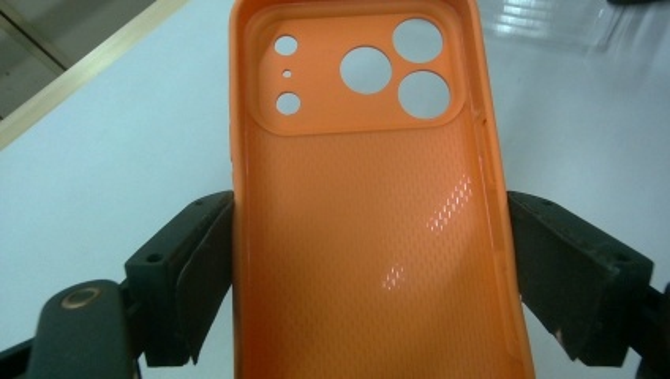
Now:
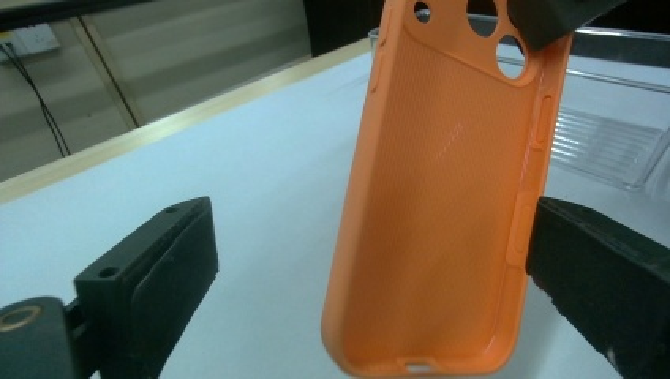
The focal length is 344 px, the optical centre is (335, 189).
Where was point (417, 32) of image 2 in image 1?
moved
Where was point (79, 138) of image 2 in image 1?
[6, 102]
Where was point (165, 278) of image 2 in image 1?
on the gripper
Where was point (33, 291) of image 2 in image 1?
out of view
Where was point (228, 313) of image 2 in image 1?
hidden
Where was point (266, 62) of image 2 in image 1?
out of view
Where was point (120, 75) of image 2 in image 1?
[18, 14]
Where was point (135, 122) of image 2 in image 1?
[61, 66]
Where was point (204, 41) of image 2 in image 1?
out of view
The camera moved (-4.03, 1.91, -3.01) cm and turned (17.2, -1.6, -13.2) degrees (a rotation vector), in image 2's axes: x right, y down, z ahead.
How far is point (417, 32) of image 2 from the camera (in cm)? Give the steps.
Same point in image 1: it moved, so can't triangulate
Estimated depth ~ 12.0 cm
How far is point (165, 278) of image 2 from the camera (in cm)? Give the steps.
Same point in image 1: it moves with the camera, so can't triangulate
Estimated depth ~ 6.6 cm
